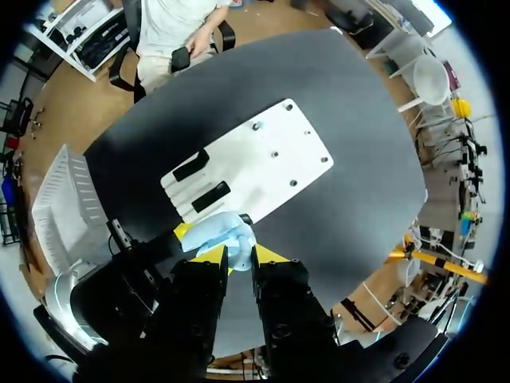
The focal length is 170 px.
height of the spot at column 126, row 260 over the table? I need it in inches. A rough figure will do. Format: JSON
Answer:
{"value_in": 7}
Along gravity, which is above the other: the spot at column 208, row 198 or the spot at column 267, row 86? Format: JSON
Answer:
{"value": "spot at column 208, row 198"}
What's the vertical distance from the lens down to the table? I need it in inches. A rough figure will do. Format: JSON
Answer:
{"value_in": 12}
